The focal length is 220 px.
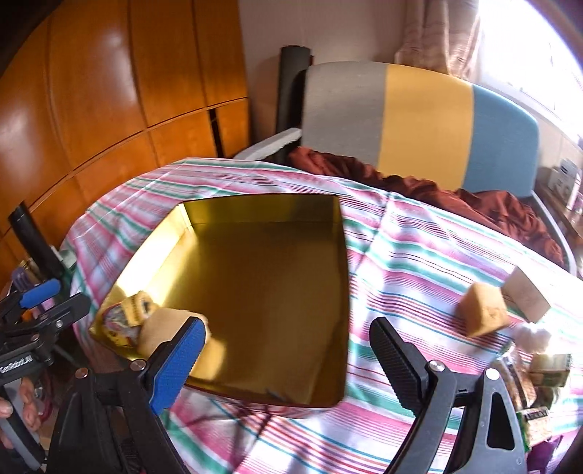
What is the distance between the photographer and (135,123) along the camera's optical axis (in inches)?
26.13

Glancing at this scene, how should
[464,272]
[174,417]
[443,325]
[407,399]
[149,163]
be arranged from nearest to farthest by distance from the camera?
[407,399], [174,417], [443,325], [464,272], [149,163]

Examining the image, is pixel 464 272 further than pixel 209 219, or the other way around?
pixel 209 219

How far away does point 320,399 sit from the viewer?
0.170 m

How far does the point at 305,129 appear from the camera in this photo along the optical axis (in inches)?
36.53

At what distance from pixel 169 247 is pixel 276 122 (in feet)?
3.224

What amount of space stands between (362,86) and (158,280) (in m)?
0.986

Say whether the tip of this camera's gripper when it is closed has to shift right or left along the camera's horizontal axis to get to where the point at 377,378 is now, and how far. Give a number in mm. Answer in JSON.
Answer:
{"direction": "right", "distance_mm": 84}

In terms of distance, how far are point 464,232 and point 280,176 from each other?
1.343ft

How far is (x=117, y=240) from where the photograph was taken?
38.0 centimetres

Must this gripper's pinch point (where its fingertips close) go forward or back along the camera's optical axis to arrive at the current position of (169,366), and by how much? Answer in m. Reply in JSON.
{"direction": "back", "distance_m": 0.057}

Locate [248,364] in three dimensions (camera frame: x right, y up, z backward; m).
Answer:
(-0.038, -0.110, -0.202)

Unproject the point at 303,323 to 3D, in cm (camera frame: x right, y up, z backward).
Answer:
(1.8, -7.3, -23.1)

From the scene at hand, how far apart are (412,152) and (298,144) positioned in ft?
1.729

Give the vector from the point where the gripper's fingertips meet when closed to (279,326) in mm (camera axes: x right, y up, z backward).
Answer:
(-9, -40, -102)

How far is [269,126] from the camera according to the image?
123.8 cm

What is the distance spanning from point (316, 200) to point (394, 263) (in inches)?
5.73

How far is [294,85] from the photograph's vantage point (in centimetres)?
89.5

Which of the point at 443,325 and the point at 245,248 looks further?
the point at 245,248

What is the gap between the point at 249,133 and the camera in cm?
129.9

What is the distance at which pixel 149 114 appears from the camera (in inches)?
27.73

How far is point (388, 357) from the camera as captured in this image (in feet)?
0.279

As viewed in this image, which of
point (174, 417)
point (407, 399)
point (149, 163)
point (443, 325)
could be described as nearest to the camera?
point (407, 399)

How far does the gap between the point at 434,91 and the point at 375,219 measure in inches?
29.67

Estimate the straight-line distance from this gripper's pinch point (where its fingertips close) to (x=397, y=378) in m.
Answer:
0.072

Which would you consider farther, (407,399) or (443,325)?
(443,325)

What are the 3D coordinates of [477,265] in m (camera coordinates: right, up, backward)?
(0.301, -0.018, -0.258)
